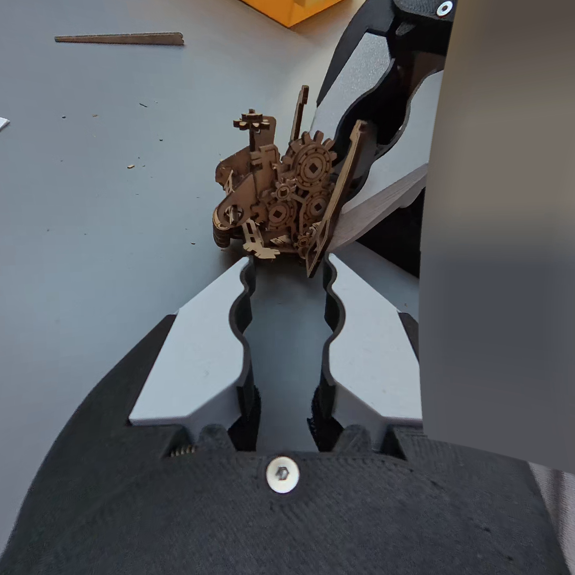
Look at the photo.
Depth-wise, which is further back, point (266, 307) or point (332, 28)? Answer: point (332, 28)
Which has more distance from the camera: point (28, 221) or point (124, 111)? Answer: point (124, 111)
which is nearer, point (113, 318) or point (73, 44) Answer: point (113, 318)
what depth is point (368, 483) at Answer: 49 mm
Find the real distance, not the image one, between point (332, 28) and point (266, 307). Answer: 391 mm
